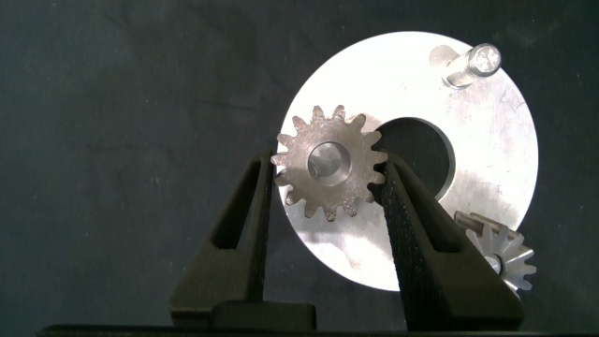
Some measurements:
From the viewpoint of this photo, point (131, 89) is 164mm away.
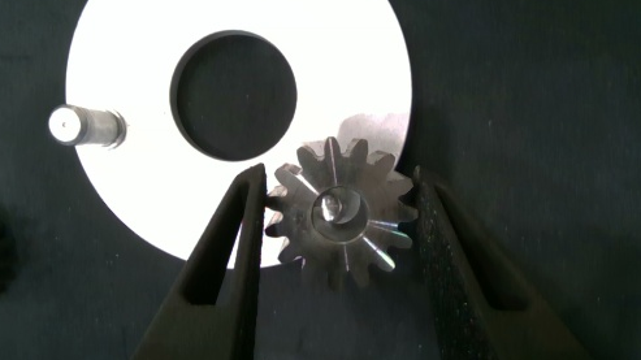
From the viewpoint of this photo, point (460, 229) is 99mm away.
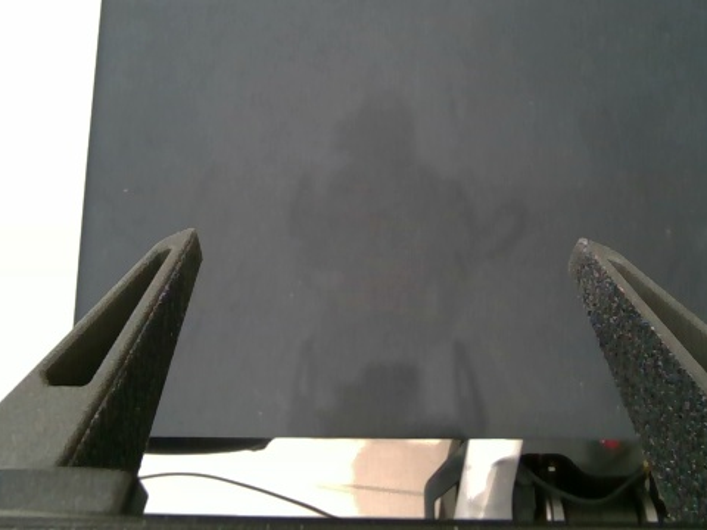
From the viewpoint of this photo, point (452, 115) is 364mm away.
